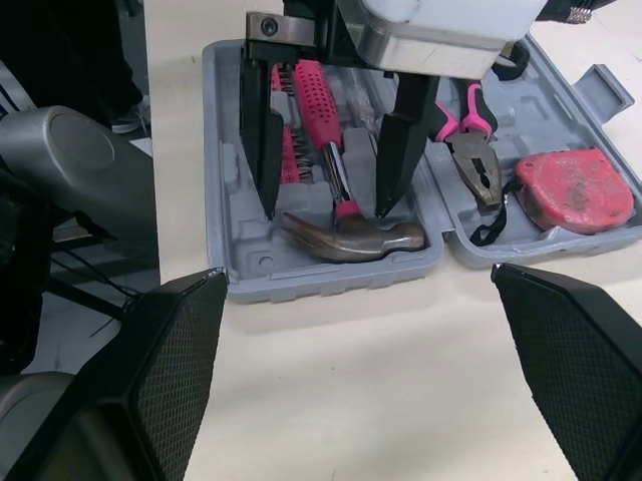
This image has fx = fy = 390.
Report the depth value at point (x=622, y=191). (in centimeters) Format: JSON
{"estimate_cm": 22}
Estimate depth: point (x=554, y=345). (in centimeters) Format: JSON
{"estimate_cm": 8}
Which sits in front relative to the camera, point (x=433, y=309) or point (x=495, y=27)? Format: JSON
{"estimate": "point (x=495, y=27)"}
Work out how far the red tape measure located at (x=572, y=189) is from point (x=615, y=378). (in centimeters) Format: JSON
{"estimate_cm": 19}
Quick one: depth of point (x=615, y=378)? (in centimeters) Format: JSON
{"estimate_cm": 6}
The pliers located at (x=472, y=159) and the tool case located at (x=331, y=280): which one is nearer to the camera? Format: JSON
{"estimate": "tool case"}
